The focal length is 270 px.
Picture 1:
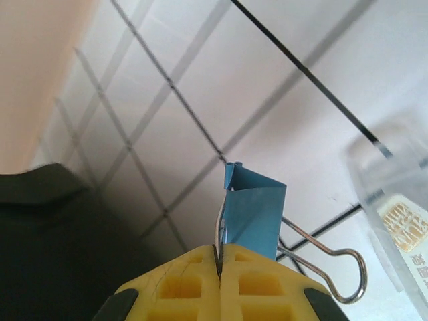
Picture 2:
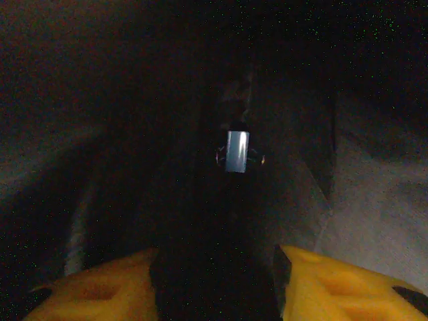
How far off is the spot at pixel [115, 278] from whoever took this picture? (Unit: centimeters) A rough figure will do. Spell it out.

seven centimetres

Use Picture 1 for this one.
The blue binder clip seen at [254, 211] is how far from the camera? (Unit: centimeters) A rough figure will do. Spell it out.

eleven centimetres

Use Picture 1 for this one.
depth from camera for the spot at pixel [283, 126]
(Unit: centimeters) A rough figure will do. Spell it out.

twenty-one centimetres

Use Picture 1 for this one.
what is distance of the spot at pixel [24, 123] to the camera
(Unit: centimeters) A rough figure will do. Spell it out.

forty-nine centimetres

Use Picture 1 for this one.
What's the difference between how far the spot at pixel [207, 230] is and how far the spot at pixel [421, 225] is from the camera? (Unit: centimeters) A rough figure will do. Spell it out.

eleven centimetres

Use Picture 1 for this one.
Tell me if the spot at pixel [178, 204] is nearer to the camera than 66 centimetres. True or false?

true

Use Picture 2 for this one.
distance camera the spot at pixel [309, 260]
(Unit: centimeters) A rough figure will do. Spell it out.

eight centimetres

